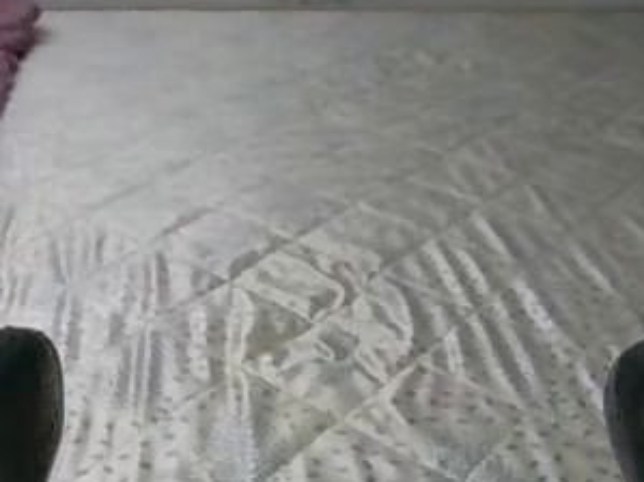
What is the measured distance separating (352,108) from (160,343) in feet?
1.726

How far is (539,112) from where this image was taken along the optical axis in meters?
1.132

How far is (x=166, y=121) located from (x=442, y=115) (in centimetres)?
33.4

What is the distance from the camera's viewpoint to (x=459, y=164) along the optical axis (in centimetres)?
97.8

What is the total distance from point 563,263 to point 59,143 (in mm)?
544

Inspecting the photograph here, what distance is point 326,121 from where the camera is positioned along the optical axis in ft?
3.477

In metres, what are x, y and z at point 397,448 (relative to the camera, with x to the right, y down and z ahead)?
(0.050, 0.138, 0.580)

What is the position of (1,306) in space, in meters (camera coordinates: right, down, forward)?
(-0.257, 0.053, 0.697)

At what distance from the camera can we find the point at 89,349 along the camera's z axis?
655 millimetres

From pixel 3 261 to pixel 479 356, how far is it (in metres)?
0.410

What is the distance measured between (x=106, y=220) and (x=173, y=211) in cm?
6.4

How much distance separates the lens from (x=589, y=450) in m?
0.589

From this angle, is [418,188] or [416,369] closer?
[416,369]

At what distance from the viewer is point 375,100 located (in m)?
1.134

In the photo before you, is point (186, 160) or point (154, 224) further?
point (186, 160)

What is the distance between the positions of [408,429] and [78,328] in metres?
0.267

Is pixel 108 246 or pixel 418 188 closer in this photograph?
pixel 108 246

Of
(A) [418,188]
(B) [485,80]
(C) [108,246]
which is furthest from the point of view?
(B) [485,80]

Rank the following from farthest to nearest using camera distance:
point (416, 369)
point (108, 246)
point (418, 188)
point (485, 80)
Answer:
point (485, 80) → point (418, 188) → point (108, 246) → point (416, 369)

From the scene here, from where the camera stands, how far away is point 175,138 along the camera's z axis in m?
0.996

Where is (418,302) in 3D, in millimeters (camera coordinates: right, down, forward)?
(80, 52, 738)

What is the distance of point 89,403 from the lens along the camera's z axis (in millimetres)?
601

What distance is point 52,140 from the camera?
3.185 ft
